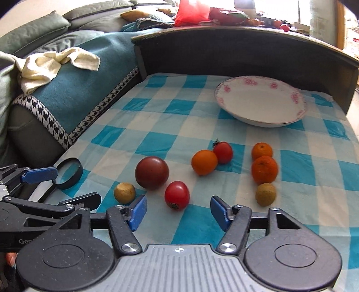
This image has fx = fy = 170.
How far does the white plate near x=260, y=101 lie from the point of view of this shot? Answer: 11.7 inches
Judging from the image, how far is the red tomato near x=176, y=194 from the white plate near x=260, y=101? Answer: 10.1 inches
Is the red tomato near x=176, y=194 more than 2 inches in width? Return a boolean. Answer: false
